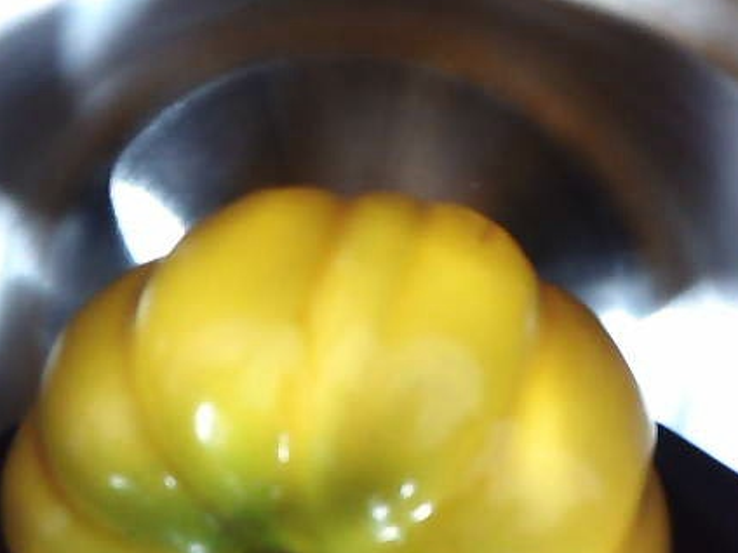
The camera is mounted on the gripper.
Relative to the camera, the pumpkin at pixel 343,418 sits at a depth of 2.9 inches.
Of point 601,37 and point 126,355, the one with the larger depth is point 601,37.
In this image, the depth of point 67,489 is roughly 3.2 inches.
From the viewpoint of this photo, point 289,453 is 2.9 inches away.
